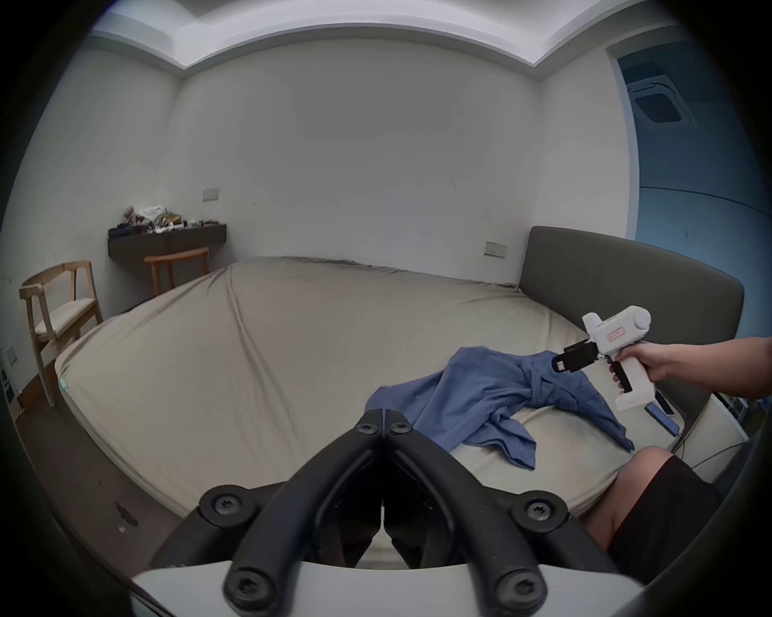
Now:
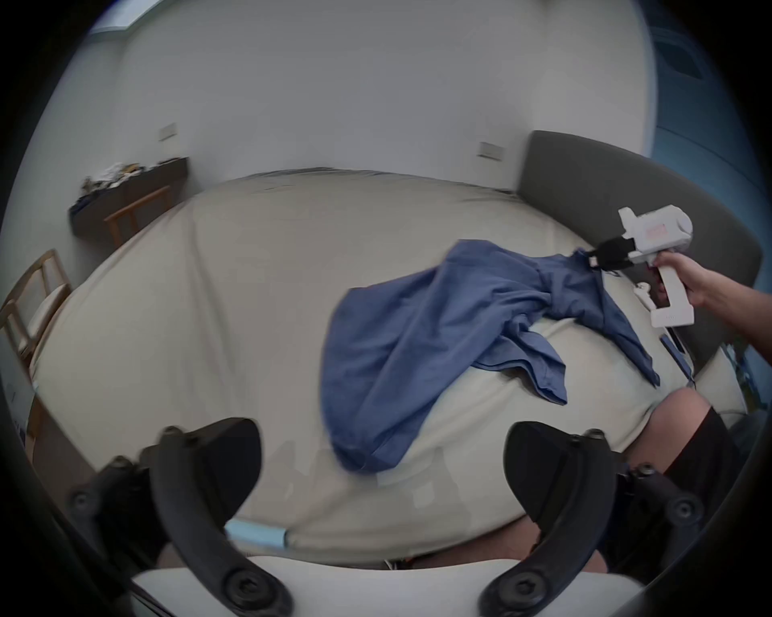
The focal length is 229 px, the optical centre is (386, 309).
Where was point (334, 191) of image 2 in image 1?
[360, 290]
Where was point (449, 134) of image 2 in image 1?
[459, 235]
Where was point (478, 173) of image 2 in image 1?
[483, 270]
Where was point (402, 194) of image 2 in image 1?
[417, 298]
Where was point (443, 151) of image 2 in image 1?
[453, 251]
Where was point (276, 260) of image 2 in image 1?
[321, 353]
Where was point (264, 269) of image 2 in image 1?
[311, 359]
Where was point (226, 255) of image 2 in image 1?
[276, 340]
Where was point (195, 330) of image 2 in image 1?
[258, 399]
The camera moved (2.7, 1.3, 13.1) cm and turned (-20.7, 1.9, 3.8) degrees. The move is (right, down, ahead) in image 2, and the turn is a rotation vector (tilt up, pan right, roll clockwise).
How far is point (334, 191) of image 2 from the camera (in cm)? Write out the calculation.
In image 1: (360, 290)
Lens distortion: too large to triangulate
Estimated depth ≈ 68.6 cm
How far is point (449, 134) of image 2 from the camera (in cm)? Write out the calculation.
In image 1: (459, 235)
Lens distortion: too large to triangulate
Estimated depth ≈ 106.5 cm
